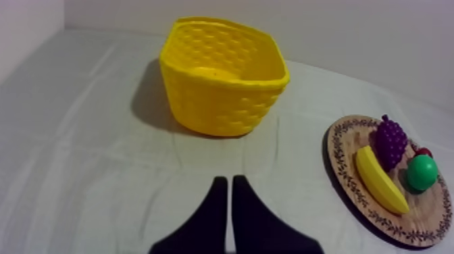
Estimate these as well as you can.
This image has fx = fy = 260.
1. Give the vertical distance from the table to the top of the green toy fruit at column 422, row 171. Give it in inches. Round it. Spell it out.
Three inches.
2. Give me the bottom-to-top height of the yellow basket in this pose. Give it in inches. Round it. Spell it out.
Five inches.
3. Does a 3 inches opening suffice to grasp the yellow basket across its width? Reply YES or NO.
NO.
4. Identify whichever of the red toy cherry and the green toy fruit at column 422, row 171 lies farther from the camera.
The red toy cherry.
